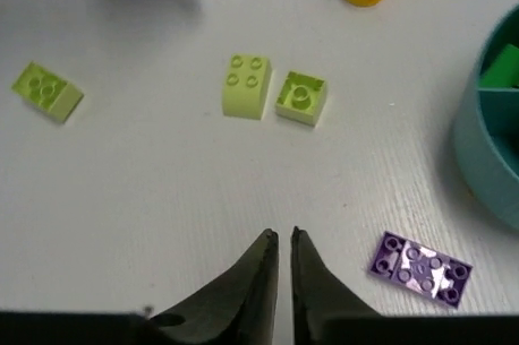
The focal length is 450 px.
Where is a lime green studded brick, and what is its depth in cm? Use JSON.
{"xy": [56, 96], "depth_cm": 37.4}
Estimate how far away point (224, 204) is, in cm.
34.9
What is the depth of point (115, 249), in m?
0.351
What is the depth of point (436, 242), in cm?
32.1
